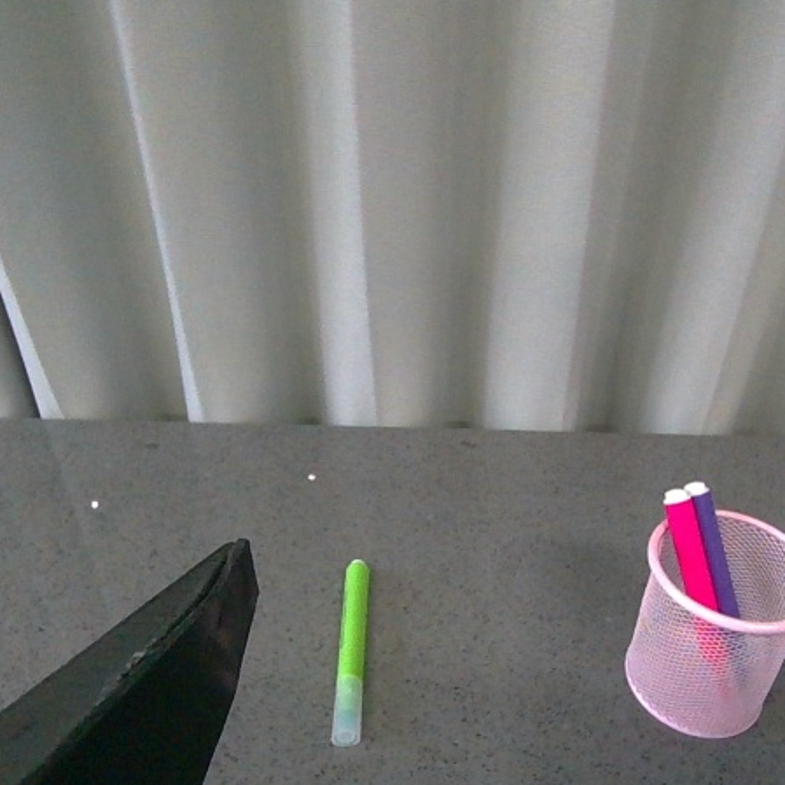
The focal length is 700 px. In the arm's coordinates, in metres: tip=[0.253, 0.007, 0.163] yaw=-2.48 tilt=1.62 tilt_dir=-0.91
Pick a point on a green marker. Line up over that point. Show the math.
Green marker: at (352, 640)
Going straight down, the gripper lands: below the image
Gap right in the image ~ -0.070 m
Gap up in the image ~ 0.237 m
Image right, in the arm's axes = (cos(yaw), sin(yaw)) = (cos(-2.48), sin(-2.48)) = (-0.789, -0.614)
Image up, in the arm's axes = (-sin(yaw), cos(yaw)) = (0.614, -0.789)
Move = gap right * image right + gap up * image up = -0.070 * (-0.789, -0.614) + 0.237 * (0.614, -0.789) = (0.201, -0.144) m
Target = tip + move = (0.253, 0.007) + (0.201, -0.144) = (0.454, -0.137) m
Length of the move = sqrt(0.201**2 + (-0.144)**2) = 0.247 m
Lined up before moving (within 0.02 m)? 0.247 >= 0.02, so no
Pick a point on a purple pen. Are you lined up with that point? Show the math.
Purple pen: at (701, 497)
Going straight down, the gripper lands: below the image
Gap right in the image ~ 0.123 m
Gap up in the image ~ 0.235 m
Image right, in the arm's axes = (cos(yaw), sin(yaw)) = (cos(-2.48), sin(-2.48)) = (-0.789, -0.614)
Image up, in the arm's axes = (-sin(yaw), cos(yaw)) = (0.614, -0.789)
Move = gap right * image right + gap up * image up = 0.123 * (-0.789, -0.614) + 0.235 * (0.614, -0.789) = (0.047, -0.261) m
Target = tip + move = (0.253, 0.007) + (0.047, -0.261) = (0.300, -0.254) m
Length of the move = sqrt(0.047**2 + (-0.261)**2) = 0.265 m
Lined up (within 0.02 m)? 0.265 >= 0.02, so no
